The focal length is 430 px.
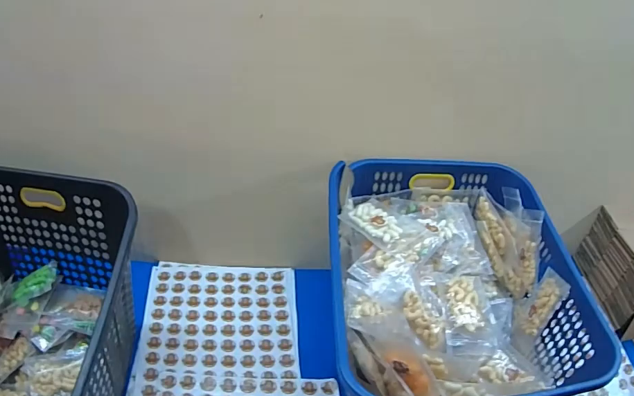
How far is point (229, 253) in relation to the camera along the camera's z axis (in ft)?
3.26

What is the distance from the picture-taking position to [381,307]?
2.143 feet

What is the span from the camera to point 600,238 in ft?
3.43

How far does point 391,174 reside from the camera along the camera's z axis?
88.5 centimetres

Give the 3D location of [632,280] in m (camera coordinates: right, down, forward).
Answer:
(0.833, 0.248, 0.891)

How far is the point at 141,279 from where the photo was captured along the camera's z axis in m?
0.94

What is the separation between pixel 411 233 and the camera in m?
0.75

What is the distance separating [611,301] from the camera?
0.96m

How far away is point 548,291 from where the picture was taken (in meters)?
0.70

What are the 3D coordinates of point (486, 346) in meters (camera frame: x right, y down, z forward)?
(0.287, 0.264, 0.662)

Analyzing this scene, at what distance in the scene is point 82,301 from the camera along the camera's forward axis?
0.72 metres
